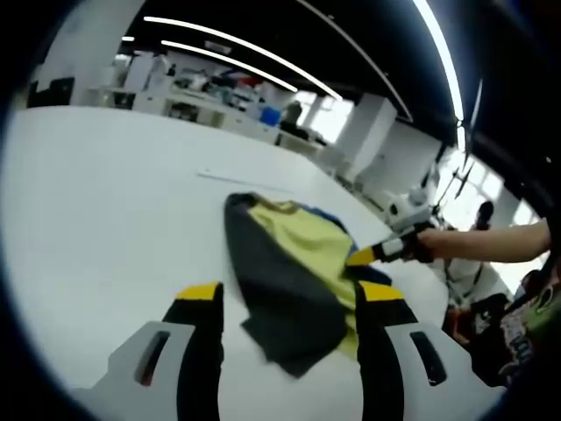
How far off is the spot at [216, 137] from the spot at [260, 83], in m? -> Roughly 5.996 m
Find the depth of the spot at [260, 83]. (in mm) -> Roughly 5299 mm
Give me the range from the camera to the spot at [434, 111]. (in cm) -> Roughly 263.0 cm
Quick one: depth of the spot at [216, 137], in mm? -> Roughly 746 mm
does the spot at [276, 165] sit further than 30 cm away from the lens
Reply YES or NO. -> YES
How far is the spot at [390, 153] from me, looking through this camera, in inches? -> Roughly 163.7 in
